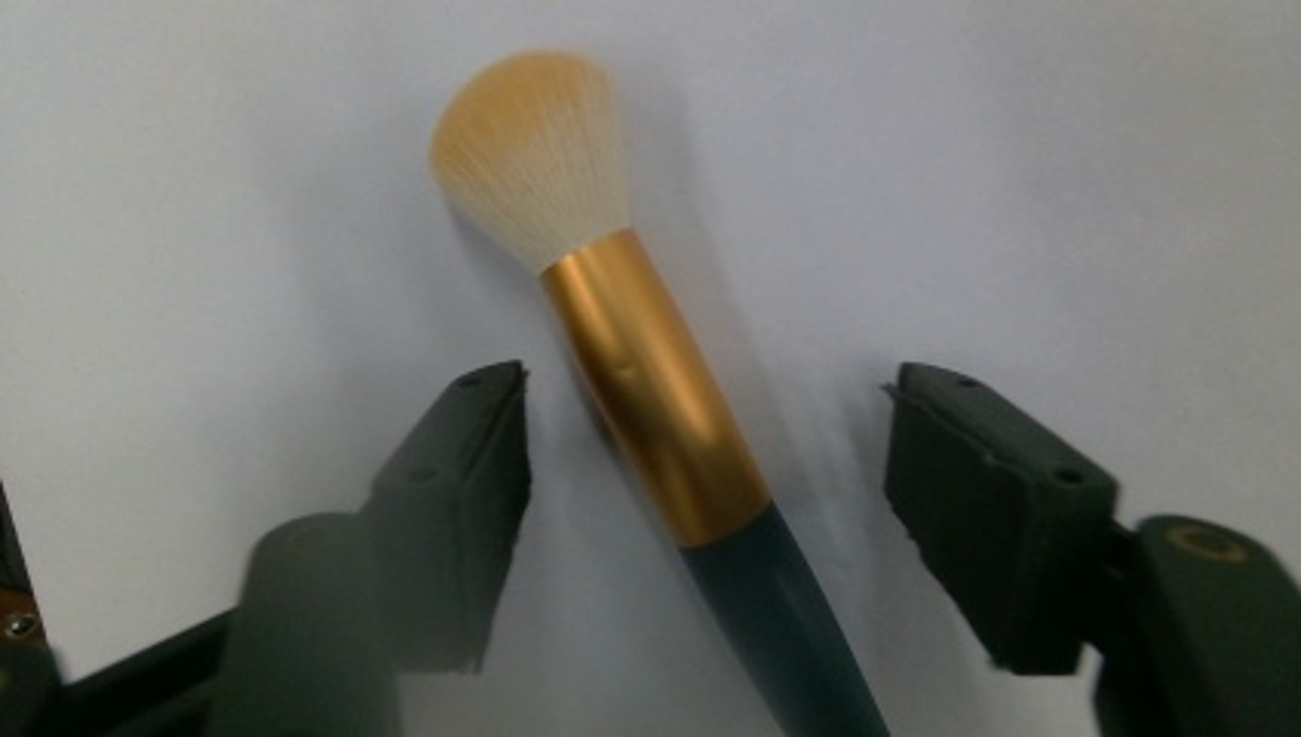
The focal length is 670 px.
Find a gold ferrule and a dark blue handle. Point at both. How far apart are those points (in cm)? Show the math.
Gold ferrule: at (652, 385), depth ≈ 9.8 cm
Dark blue handle: at (756, 581), depth ≈ 10.1 cm
Offset in the image plane ≈ 3.4 cm
Depth offset = 10.1 − 9.8 = 0.3 cm
Straight-line distance = √(offset in the image plane² + depth offset²) = √(3.4² + 0.3²) = 3.4 cm
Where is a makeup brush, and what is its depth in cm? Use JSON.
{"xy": [526, 152], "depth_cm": 8.9}
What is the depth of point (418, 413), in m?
0.119
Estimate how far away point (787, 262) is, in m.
0.113
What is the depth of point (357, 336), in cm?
11.9
